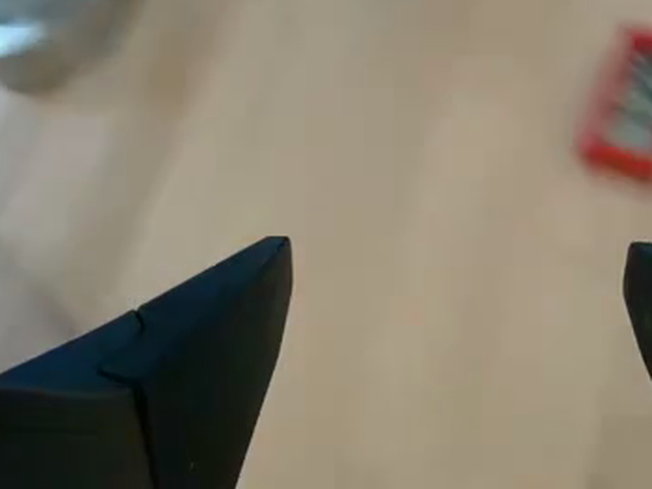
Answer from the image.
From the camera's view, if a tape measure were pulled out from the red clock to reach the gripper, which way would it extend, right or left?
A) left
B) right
A)
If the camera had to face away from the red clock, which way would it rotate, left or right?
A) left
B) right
A)
